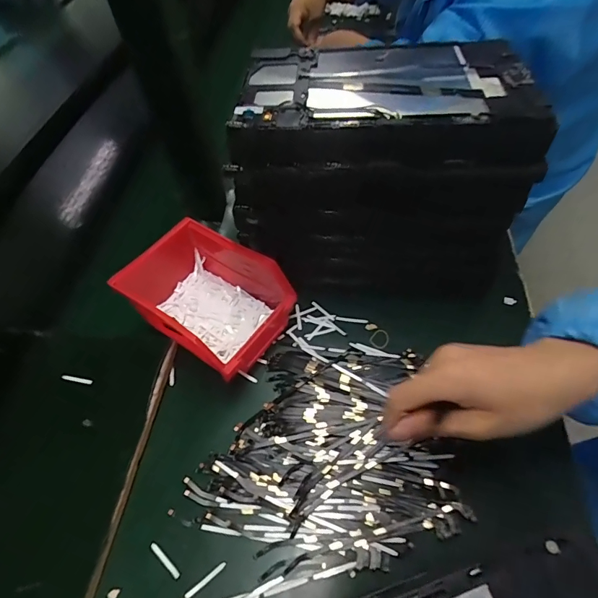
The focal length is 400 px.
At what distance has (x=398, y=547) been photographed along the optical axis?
0.291m

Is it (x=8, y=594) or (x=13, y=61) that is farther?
(x=13, y=61)

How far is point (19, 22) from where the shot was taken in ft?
4.892

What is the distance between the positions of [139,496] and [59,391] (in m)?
0.132

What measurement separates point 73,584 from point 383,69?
472 mm

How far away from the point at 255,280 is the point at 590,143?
69.0cm

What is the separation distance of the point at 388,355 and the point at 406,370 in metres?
0.022

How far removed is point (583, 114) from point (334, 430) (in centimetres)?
64.3

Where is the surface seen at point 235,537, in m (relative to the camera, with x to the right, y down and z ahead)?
(-0.047, 0.179, 0.301)

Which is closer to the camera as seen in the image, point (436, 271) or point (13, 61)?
point (436, 271)

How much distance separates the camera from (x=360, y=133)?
0.300 m

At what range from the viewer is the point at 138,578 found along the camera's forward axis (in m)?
0.290

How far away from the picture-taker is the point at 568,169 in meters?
0.728

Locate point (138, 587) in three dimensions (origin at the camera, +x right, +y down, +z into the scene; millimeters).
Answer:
(-115, 206, 287)

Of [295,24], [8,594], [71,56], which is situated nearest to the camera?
[8,594]

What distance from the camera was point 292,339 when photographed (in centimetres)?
40.3

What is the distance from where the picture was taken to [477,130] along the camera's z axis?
294 millimetres

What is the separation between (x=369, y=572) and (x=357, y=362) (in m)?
0.165

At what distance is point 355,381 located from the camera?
368mm

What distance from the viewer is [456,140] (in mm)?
300

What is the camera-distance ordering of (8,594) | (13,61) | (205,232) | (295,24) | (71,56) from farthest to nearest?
(13,61) > (71,56) > (295,24) > (205,232) > (8,594)

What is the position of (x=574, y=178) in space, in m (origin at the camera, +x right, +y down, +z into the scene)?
(0.517, -0.227, 0.753)

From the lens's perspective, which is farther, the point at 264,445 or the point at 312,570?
the point at 264,445
